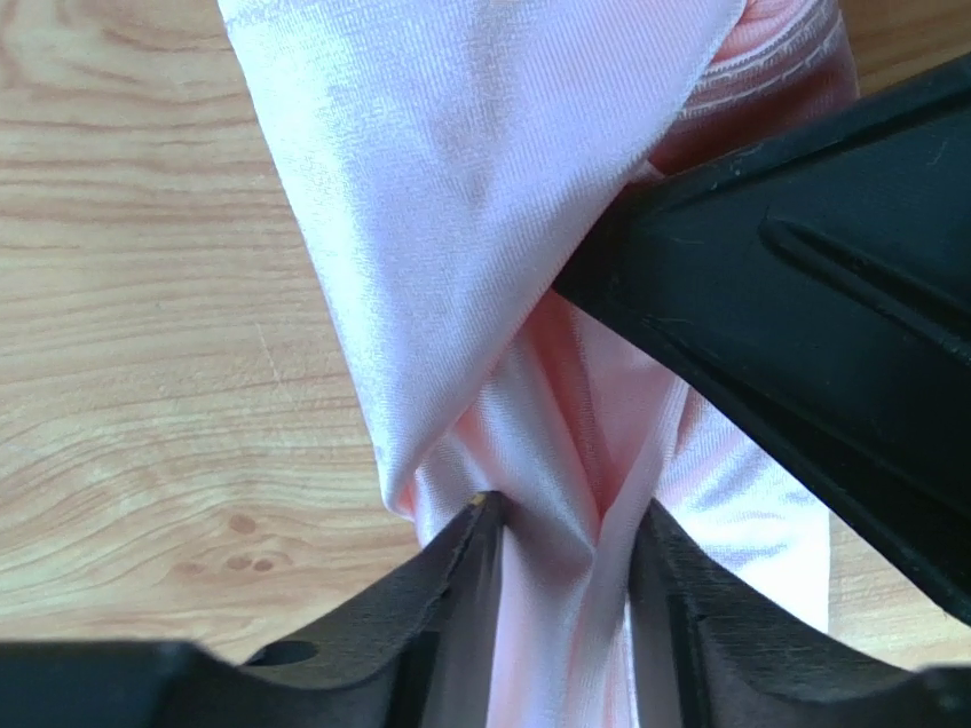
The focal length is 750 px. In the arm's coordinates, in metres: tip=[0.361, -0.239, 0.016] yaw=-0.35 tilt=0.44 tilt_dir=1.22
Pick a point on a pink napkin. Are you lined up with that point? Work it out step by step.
Pink napkin: at (468, 116)
Going straight down, the gripper lands at: (564, 514)
Error right in the image ~ -0.014 m
Error up in the image ~ 0.075 m
Image right, in the arm's axes = (cos(yaw), sin(yaw)) = (cos(-0.35), sin(-0.35)) = (0.939, -0.343)
Image up, in the arm's axes = (-sin(yaw), cos(yaw)) = (0.343, 0.939)
Move = error right * image right + error up * image up = -0.014 * (0.939, -0.343) + 0.075 * (0.343, 0.939) = (0.013, 0.075) m
Target = tip + move = (0.361, -0.239) + (0.013, 0.075) = (0.374, -0.164) m
Length of the move = sqrt(0.013**2 + 0.075**2) = 0.076 m
Lined up (within 0.02 m)? 0.076 >= 0.02, so no
